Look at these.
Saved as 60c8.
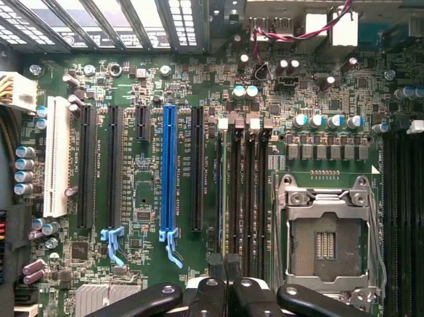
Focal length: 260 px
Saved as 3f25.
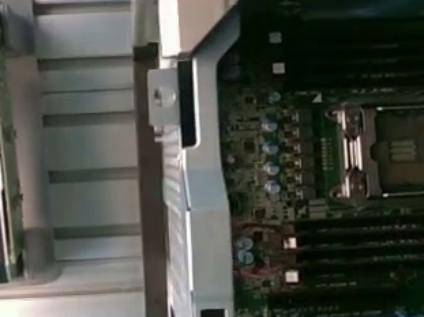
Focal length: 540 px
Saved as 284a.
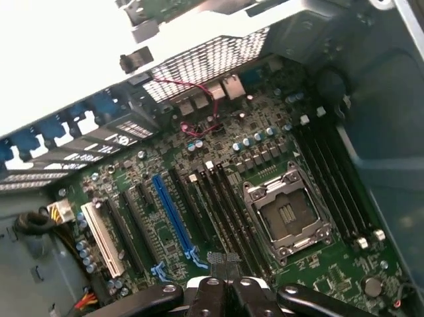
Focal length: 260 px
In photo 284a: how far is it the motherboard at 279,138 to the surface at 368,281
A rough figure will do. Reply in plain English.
Straight-line distance, the motherboard at 279,138 to the surface at 368,281: 0.19 metres.

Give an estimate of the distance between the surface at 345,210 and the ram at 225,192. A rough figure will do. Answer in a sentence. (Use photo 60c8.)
Measured point to point, the surface at 345,210 and the ram at 225,192 are 0.09 metres apart.

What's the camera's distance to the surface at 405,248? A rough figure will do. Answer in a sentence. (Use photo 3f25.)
Looking through the camera, the surface at 405,248 is about 0.38 metres away.

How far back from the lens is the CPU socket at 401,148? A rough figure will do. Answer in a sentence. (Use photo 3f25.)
The CPU socket at 401,148 has a depth from the camera of 0.38 metres.

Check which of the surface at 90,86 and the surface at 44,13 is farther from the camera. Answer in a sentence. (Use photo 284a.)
Seen from the camera, of the surface at 90,86 and the surface at 44,13 the further one is the surface at 44,13.

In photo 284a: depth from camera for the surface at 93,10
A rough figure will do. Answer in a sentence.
The surface at 93,10 lies at roughly 0.32 metres from the camera.

